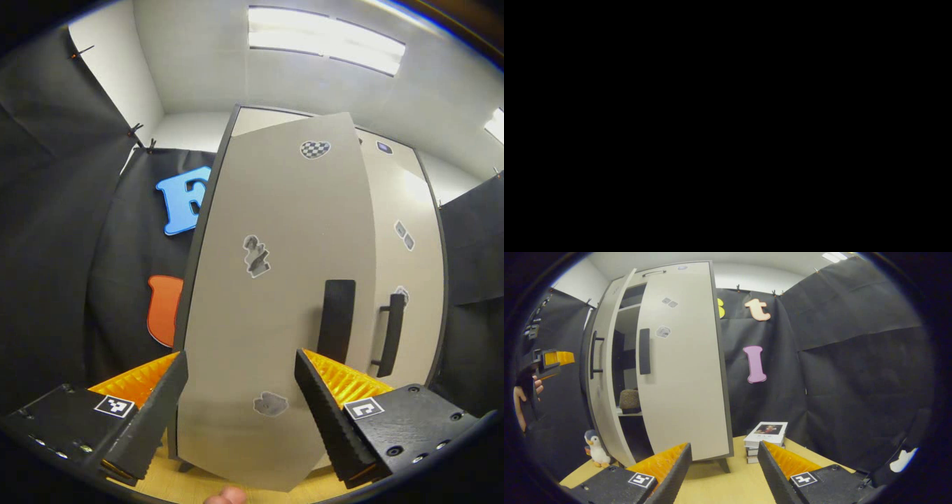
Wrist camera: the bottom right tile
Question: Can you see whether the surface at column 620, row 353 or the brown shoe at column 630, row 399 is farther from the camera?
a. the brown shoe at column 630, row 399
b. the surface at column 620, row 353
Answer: b.

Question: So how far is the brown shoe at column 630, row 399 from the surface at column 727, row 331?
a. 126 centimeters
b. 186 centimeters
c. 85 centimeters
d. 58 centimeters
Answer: c.

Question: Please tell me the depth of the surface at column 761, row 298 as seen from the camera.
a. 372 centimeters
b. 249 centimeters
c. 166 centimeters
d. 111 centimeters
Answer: d.

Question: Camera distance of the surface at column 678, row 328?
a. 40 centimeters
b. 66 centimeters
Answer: a.

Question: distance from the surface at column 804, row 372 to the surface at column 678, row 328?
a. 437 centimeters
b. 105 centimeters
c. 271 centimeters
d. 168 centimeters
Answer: b.

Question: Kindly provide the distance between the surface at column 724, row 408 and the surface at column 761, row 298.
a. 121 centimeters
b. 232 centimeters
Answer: a.

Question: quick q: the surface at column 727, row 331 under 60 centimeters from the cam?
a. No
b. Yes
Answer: a.

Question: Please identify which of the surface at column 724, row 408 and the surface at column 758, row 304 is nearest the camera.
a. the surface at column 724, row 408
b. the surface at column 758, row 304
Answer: a.

